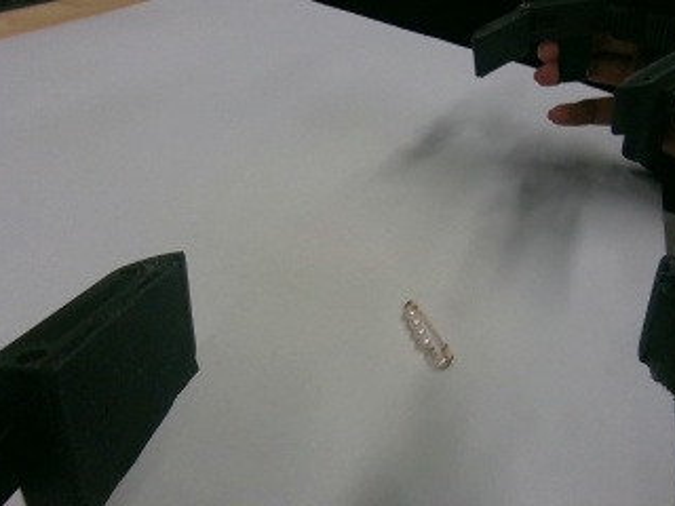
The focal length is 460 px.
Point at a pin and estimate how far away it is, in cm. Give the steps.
Position in the image: (427, 336)
Edge pixels: (403, 306), (447, 368)
Size in pixels = sqrt((447 - 403)^2 + (368 - 306)^2) = 76 px
Physical size: about 3.6 cm
Depth = focal length * physical size / size in pixels = 460 * 3.6 / 76 = 21.8 cm
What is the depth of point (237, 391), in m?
0.177
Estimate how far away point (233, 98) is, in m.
0.343
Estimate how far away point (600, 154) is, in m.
0.367
